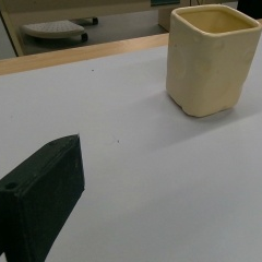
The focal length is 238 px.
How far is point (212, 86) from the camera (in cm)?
26.4
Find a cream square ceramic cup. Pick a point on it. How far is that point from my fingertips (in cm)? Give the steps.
Where the fingertips would meet: at (183, 146), depth ~ 11.4 cm
Cream square ceramic cup: at (212, 58), depth ~ 23.7 cm
Forward = object depth - fingertip depth = 23.7 - 11.4 = 12.3 cm
Right of the fingertips ~ 4.0 cm
Down from the fingertips ~ -8.1 cm
Total distance = sqrt(forward**2 + right**2 + down**2) = sqrt(12.3**2 + 4.0**2 + (-8.1)**2) = 15.3 cm
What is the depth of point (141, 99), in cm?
32.3
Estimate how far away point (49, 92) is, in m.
0.325
